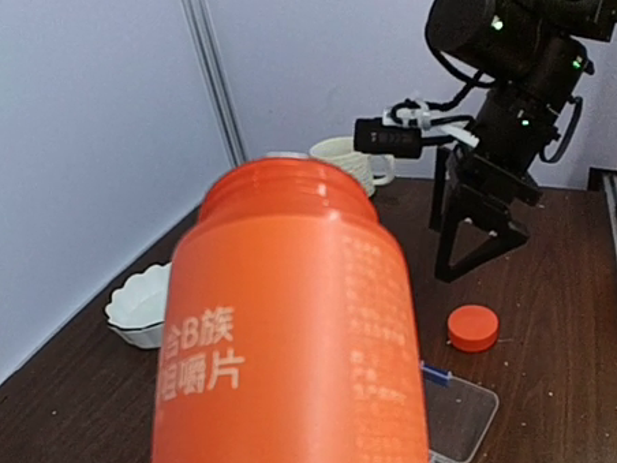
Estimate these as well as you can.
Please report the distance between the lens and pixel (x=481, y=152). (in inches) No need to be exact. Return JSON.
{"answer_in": 13}
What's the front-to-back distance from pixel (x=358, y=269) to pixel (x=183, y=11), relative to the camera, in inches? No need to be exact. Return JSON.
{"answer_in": 30}
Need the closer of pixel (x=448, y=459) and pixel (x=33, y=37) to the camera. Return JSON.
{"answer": "pixel (x=448, y=459)"}
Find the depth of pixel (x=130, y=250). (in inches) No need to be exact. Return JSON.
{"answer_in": 30}
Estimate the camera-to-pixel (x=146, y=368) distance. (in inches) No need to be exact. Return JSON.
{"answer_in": 19}
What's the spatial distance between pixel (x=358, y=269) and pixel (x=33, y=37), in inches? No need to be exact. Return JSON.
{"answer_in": 28}
